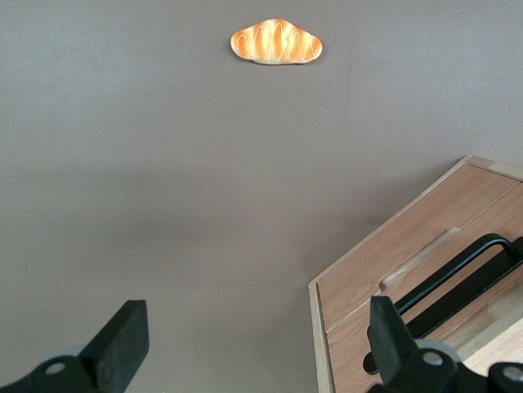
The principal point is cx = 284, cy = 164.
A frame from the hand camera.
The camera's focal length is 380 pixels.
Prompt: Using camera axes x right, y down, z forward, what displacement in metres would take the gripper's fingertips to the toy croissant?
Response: (0.000, -0.230, 0.386)

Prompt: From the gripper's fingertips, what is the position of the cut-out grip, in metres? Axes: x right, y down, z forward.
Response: (0.178, 0.065, 0.306)

